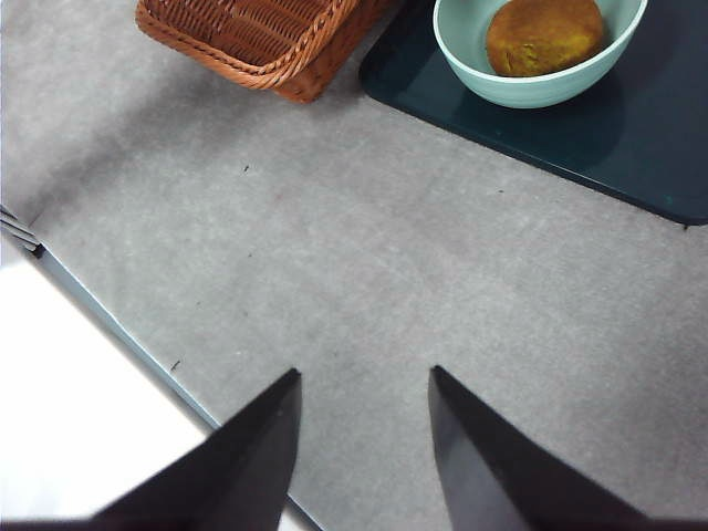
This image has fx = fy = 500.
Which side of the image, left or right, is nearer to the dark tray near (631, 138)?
Right.
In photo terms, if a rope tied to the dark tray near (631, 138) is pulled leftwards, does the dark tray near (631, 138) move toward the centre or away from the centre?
Toward the centre.
